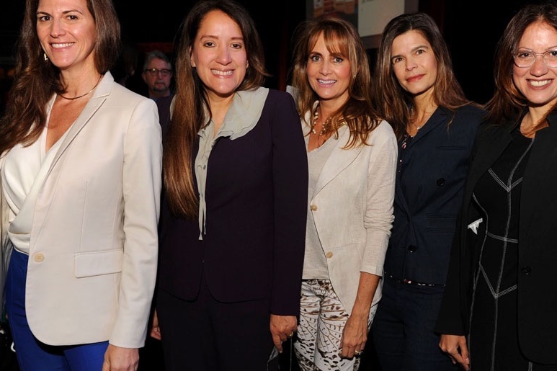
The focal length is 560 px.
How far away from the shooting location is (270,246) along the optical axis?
1722 millimetres

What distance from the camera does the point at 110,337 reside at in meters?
1.53

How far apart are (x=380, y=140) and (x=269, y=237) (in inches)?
19.8

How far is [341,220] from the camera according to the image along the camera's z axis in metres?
1.90

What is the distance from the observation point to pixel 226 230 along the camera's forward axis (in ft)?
5.50

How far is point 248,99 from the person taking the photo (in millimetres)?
1764

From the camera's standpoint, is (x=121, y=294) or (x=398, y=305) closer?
(x=121, y=294)

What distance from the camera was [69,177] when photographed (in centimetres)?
147

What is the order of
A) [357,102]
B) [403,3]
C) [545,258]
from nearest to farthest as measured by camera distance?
[545,258]
[357,102]
[403,3]

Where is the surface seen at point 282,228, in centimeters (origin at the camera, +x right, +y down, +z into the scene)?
(1, 13, 170)

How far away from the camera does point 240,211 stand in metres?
1.68

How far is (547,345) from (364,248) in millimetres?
654

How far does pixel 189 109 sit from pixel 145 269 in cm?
55

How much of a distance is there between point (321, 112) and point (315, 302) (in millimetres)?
702

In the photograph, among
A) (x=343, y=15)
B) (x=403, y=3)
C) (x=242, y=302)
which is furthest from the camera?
(x=343, y=15)

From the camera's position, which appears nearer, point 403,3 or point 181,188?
point 181,188

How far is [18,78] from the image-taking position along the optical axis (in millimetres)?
1734

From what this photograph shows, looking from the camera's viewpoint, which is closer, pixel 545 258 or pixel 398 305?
pixel 545 258

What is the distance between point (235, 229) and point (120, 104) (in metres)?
0.48

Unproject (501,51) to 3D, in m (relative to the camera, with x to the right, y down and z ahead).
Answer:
(0.67, -0.40, 1.66)

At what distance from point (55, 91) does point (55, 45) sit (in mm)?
172

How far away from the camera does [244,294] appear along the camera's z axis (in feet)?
5.52

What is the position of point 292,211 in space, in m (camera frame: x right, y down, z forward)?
(0.04, 0.08, 1.70)
